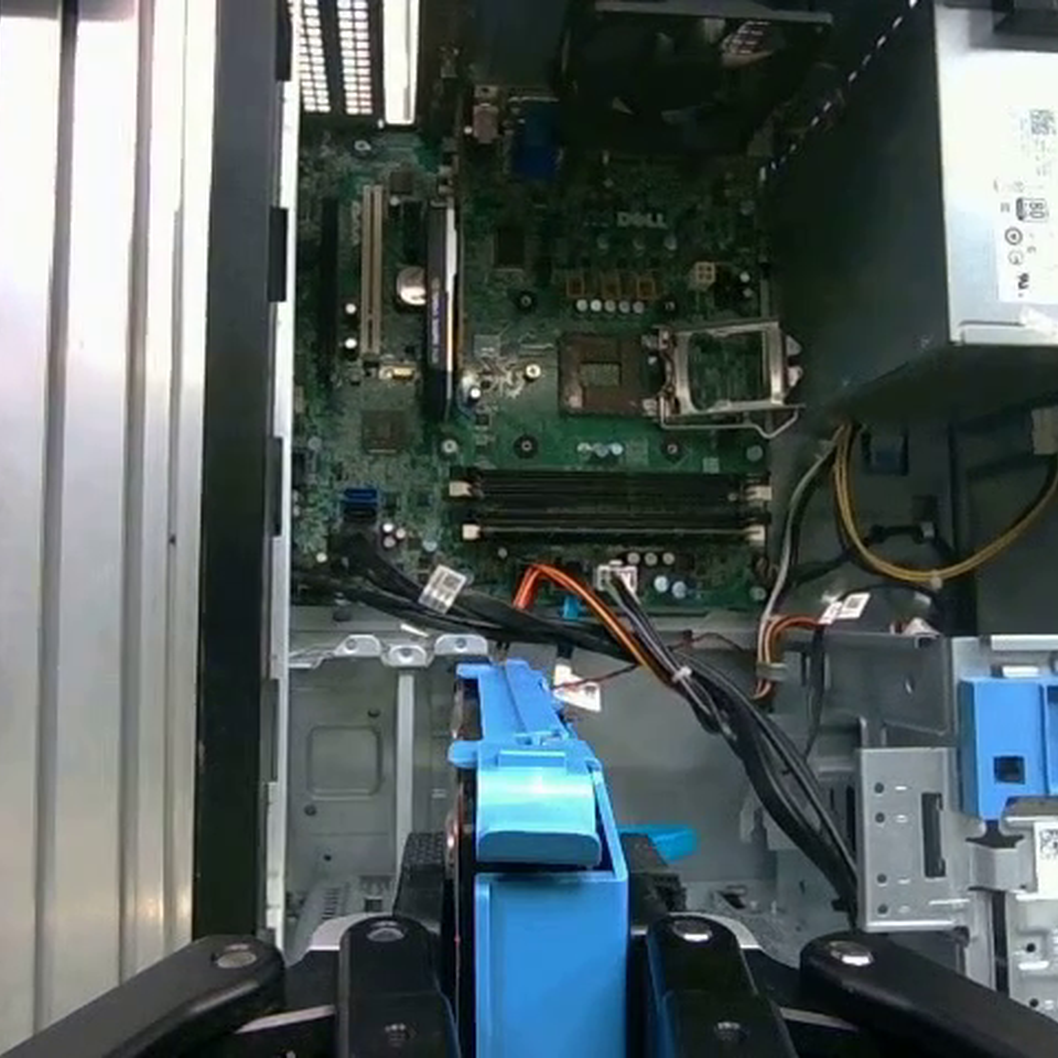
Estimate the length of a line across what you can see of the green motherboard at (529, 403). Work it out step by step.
True span ~ 21.3 cm
Edge pixels: (520, 573), (544, 157)
Span in pixels = sqrt((544 - 520)**2 + (573 - 157)**2) = 417 px
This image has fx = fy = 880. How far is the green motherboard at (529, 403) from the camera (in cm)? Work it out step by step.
Distance = focal length * true span / span in pixels = 880 * 21.3 / 417 = 44.9 cm
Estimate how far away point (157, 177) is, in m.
0.454
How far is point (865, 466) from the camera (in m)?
0.461
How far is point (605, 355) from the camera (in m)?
0.443
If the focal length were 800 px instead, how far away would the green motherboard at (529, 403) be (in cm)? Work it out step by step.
Distance = focal length * true span / span in pixels = 800 * 21.3 / 417 = 40.9 cm
